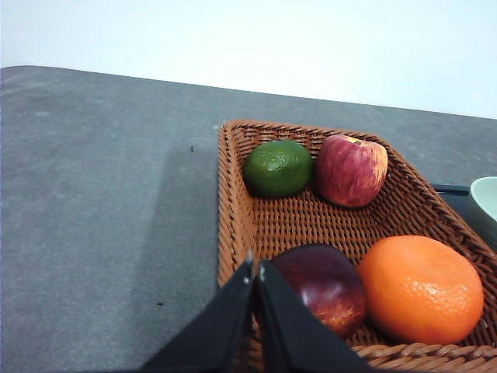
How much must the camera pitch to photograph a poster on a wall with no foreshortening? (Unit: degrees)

~31 deg

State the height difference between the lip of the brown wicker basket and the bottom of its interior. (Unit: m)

~0.05 metres

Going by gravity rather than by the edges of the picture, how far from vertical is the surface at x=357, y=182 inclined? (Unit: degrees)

~9 deg

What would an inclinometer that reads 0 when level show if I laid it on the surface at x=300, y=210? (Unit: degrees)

~2 deg

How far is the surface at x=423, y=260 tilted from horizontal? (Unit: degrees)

~8 deg

